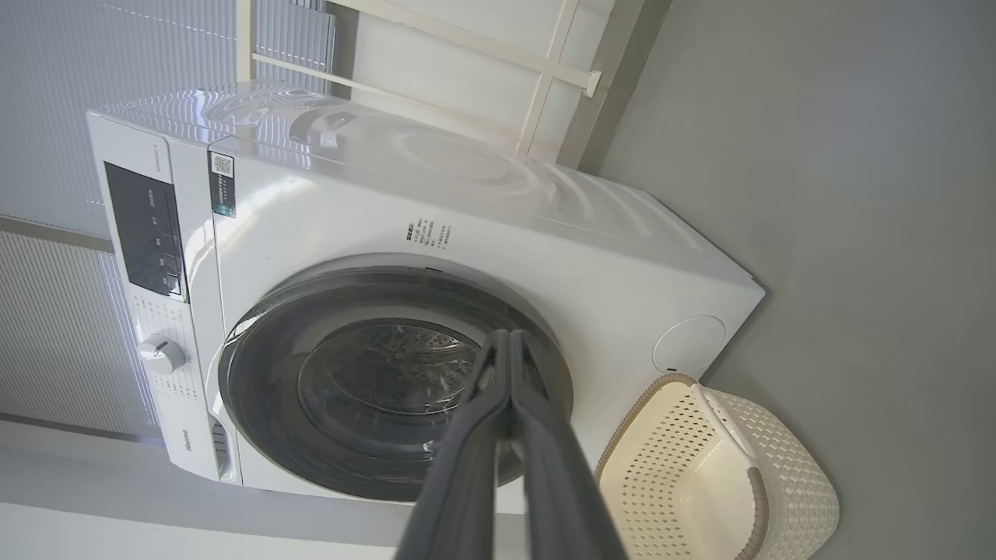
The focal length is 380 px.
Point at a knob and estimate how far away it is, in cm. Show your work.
Position in the image: (162, 352)
Edges: (149, 336), (172, 371)
Size in pixels = √((172 - 149)² + (371 - 336)²) = 42 px
Real size ≈ 5.3 cm
Depth = focal length · real size / size in pixels = 380 · 5.3 / 42 = 48.0 cm
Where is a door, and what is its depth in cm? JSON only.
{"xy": [264, 404], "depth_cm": 48.6}
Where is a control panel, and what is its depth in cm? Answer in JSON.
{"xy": [147, 234], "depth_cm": 40.3}
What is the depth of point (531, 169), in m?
0.654
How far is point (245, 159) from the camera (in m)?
0.365
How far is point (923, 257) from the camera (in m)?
0.346
